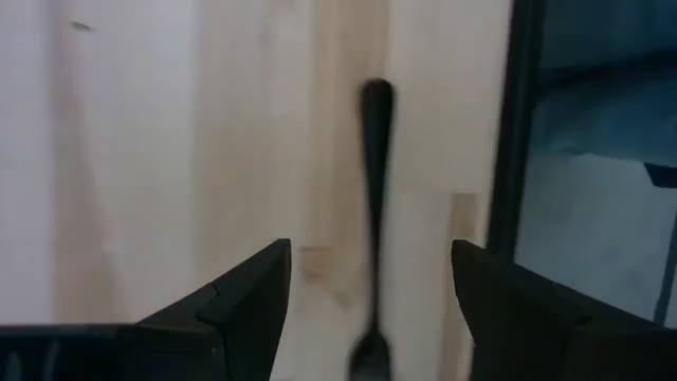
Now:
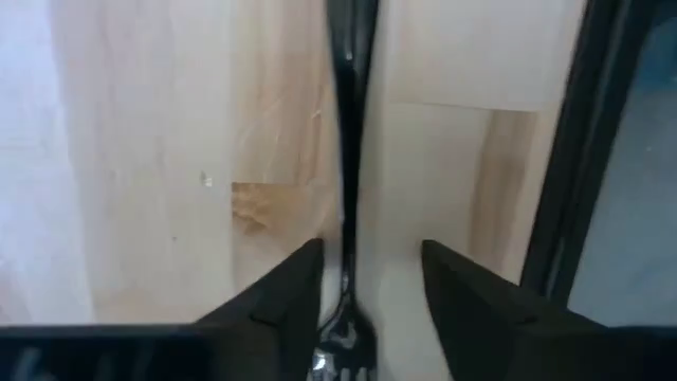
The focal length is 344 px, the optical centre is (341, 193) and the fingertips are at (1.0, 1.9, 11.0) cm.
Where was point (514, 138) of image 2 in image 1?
[467, 212]
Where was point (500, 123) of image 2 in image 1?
[459, 204]
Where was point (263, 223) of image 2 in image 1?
[319, 273]
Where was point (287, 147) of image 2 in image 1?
[337, 222]
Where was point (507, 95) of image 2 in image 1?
[462, 181]
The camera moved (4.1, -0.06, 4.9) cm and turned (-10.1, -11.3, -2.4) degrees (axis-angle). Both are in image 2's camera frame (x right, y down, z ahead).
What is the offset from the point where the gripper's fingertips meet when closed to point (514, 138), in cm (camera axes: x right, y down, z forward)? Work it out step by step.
Same point in image 1: (467, 212)
Lens distortion: small
With the camera's turn undone = (467, 212) rotated by (10.1, 11.3, 2.4) degrees = (552, 157)
Parallax in x = 552 - 514 = 38 px
Pixels from centre = 552 - 341 = 211 px
Depth = (focal length × move right - pixels from centre × move ahead) / parallax = (344 × 4.1 - 211 × 4.9) / 38 = (1410.4 - 1033.9) / 38 = 376.5 / 38 = 9.9 cm
Right of the camera = (x - centre x) × depth / focal length = (514 - 341) × 9.9 / 344 = 5.0 cm
Down from the camera = (y - centre y) × depth / focal length = (138 - 193) × 9.9 / 344 = -1.6 cm
From the fingertips = (right, down, depth) - fingertips = (5.0, -1.6, 9.9) - (1.0, 1.9, 11.0) = (4.0, -3.5, -1.1) cm
If I closed now, would that point be between the fingertips? no
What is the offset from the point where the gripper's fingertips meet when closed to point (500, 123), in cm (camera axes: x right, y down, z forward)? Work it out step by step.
Same point in image 1: (459, 204)
Lens distortion: small
With the camera's turn undone = (459, 204) rotated by (10.1, 11.3, 2.4) degrees = (544, 148)
Parallax in x = 544 - 500 = 44 px
Pixels from centre = 544 - 341 = 203 px
Depth = (focal length × move right - pixels from centre × move ahead) / parallax = (344 × 4.1 - 203 × 4.9) / 44 = (1410.4 - 994.7) / 44 = 415.7 / 44 = 9.4 cm
Right of the camera = (x - centre x) × depth / focal length = (500 - 341) × 9.4 / 344 = 4.3 cm
Down from the camera = (y - centre y) × depth / focal length = (123 - 193) × 9.4 / 344 = -1.9 cm
From the fingertips = (right, down, depth) - fingertips = (4.3, -1.9, 9.4) - (1.0, 1.9, 11.0) = (3.3, -3.8, -1.6) cm
If I closed now, would that point be between the fingertips? no
